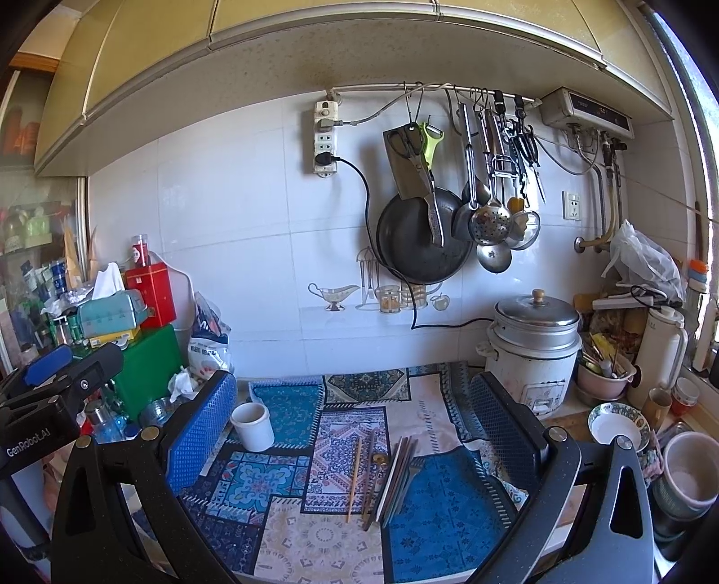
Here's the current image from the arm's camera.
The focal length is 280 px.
**Question:** Is pixel (363, 92) located more distant from the camera compared to pixel (240, 283)?
**Answer:** No

**Question:** Measure pixel (507, 303) to pixel (525, 365), straight line.
**Answer:** Approximately 16.8 centimeters

**Question:** What's the z-distance of pixel (416, 477) from the camera?
**Answer:** Approximately 46.1 centimeters

